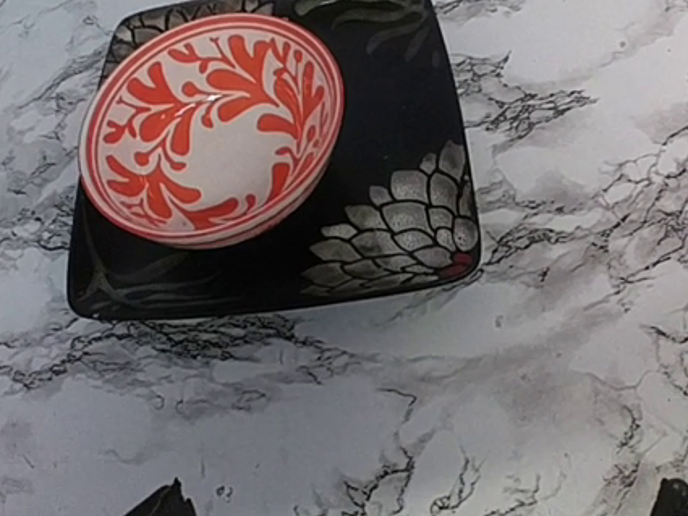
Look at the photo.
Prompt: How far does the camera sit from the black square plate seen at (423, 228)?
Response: 0.240 meters

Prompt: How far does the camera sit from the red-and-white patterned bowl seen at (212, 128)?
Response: 0.260 meters

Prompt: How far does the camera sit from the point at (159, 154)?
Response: 0.250 meters

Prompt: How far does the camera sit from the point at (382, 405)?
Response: 0.229 meters

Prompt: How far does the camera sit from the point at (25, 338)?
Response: 0.257 meters

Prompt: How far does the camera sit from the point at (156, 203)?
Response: 0.236 meters

